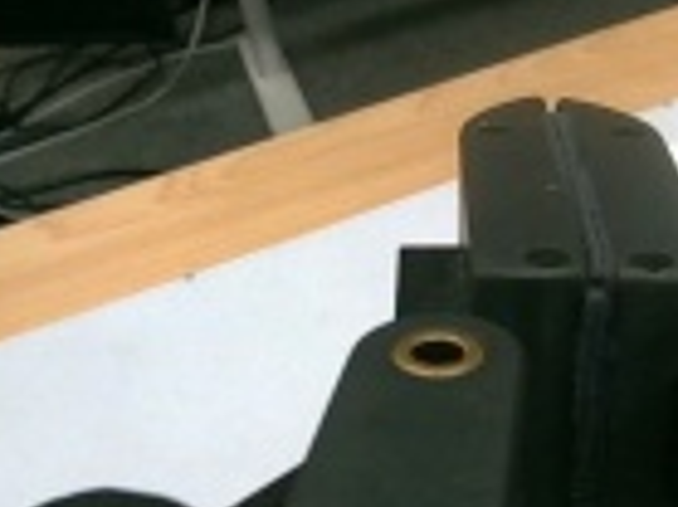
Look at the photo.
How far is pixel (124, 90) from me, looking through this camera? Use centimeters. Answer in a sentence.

Measured from the camera, pixel (124, 90) is 199.3 cm away.

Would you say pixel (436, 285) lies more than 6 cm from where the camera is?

Yes.

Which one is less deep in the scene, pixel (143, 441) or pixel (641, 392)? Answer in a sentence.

Of the two, pixel (143, 441) and pixel (641, 392), the one nearest the camera is pixel (641, 392).

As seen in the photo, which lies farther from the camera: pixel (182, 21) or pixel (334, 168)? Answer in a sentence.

From the camera's viewpoint, the farther of pixel (182, 21) and pixel (334, 168) is pixel (182, 21).

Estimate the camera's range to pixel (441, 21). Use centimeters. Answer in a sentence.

Judging by eye, pixel (441, 21) is 201.1 cm from the camera.

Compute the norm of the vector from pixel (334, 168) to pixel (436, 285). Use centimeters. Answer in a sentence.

The 3D distance between pixel (334, 168) and pixel (436, 285) comes to 38.0 cm.

